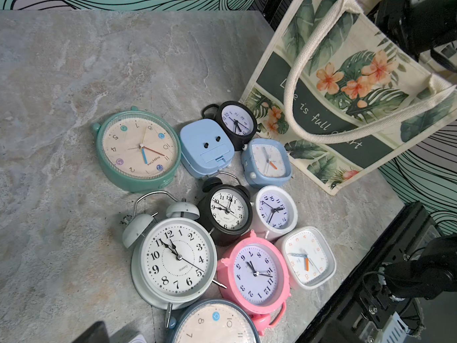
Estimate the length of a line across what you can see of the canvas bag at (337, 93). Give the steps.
Actual span: about 28.8 cm
Edge pixels: (268, 45), (413, 145)
Span in pixels = sqrt((413 - 268)^2 + (145 - 45)^2) = 176 px
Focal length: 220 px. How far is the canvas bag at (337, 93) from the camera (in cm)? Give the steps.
Depth = focal length * actual span / span in pixels = 220 * 28.8 / 176 = 36.0 cm
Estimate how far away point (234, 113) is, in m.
0.454
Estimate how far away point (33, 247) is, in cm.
27.8
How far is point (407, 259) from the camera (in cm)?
50.7
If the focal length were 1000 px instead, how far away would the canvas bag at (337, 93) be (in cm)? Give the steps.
Depth = focal length * actual span / span in pixels = 1000 * 28.8 / 176 = 163.6 cm
